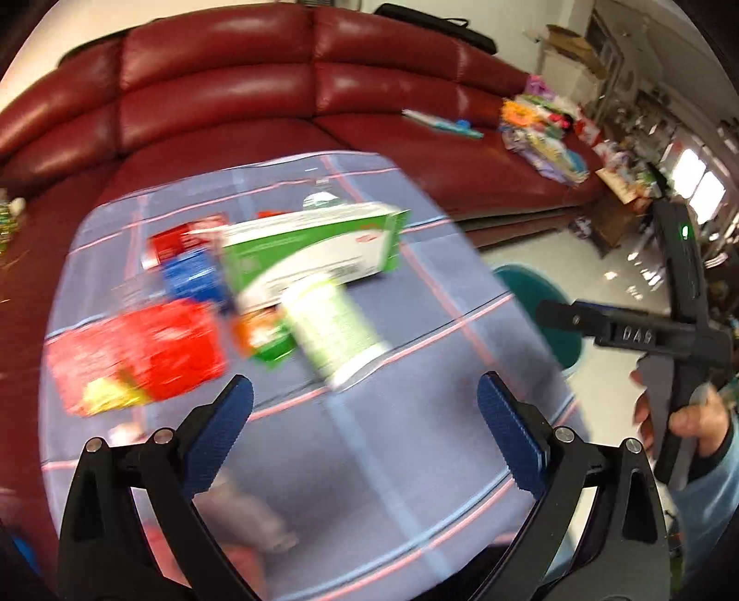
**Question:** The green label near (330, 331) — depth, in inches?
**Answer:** 8.3 in or so.

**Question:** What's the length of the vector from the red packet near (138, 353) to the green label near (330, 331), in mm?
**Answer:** Estimated: 154 mm.

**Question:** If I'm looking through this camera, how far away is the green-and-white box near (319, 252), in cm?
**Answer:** The green-and-white box near (319, 252) sits about 23.0 cm away.

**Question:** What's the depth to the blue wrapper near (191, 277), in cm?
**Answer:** Roughly 20.2 cm from the viewpoint.

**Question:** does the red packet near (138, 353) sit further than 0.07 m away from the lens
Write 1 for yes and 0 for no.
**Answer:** 1

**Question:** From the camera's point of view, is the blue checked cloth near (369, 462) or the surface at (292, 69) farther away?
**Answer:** I'd go with the surface at (292, 69).

